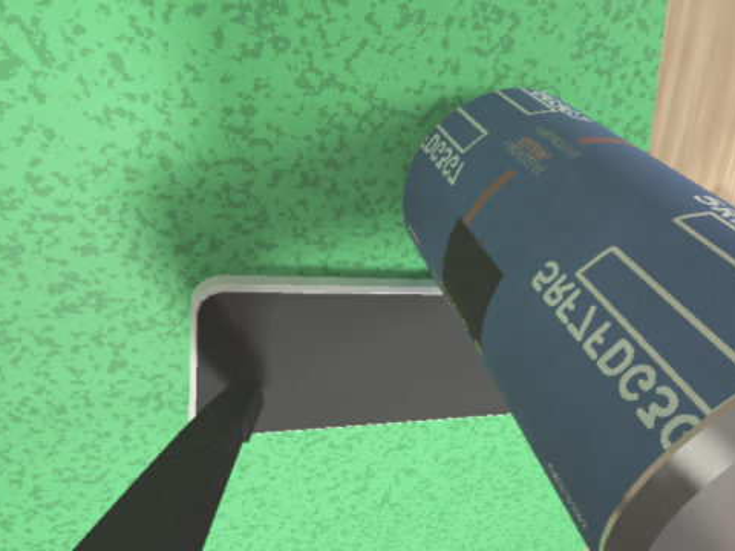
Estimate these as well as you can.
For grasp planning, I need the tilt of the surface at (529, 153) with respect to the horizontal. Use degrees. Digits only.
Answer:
90
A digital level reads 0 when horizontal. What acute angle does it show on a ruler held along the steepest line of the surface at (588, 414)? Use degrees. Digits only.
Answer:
90
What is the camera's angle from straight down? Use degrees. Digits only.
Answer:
37
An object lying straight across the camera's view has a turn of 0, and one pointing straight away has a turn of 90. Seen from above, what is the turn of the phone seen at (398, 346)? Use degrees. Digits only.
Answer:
11
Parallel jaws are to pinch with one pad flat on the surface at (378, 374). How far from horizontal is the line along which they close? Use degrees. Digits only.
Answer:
90
